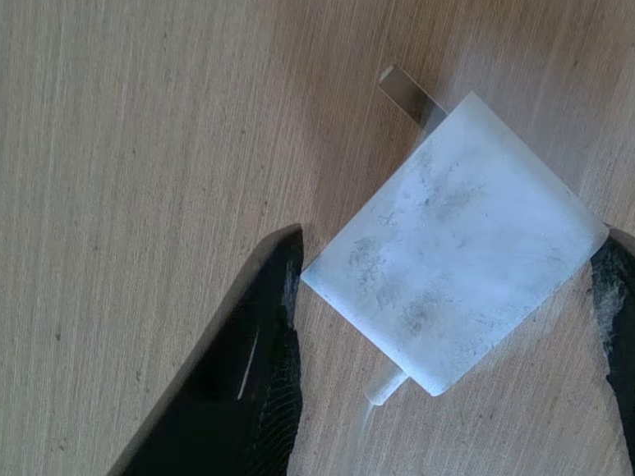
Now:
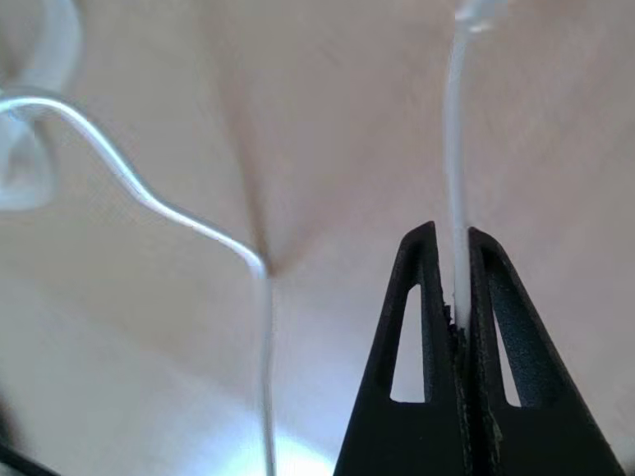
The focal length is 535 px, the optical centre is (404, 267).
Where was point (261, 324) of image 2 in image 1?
out of view
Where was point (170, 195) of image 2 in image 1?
out of view
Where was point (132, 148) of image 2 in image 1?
out of view
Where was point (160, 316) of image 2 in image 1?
out of view
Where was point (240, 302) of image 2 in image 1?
out of view
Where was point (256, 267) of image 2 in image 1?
out of view
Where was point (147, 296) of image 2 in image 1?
out of view
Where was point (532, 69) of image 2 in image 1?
out of view
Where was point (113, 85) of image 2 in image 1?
out of view
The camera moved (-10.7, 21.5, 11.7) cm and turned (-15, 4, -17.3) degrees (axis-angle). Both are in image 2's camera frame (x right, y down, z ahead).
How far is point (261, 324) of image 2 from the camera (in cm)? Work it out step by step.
In image 1: out of view, so can't triangulate
Depth ≈ 19.2 cm
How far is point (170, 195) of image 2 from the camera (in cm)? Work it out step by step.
In image 1: out of view, so can't triangulate
Depth ≈ 17.2 cm
